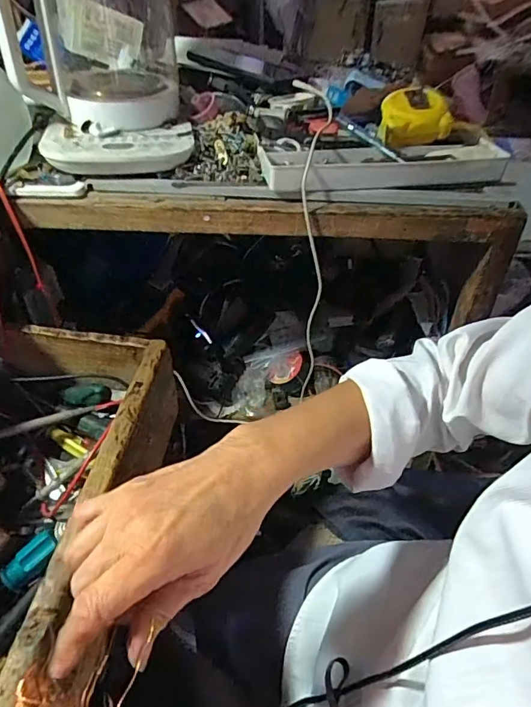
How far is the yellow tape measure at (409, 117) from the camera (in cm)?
55.1
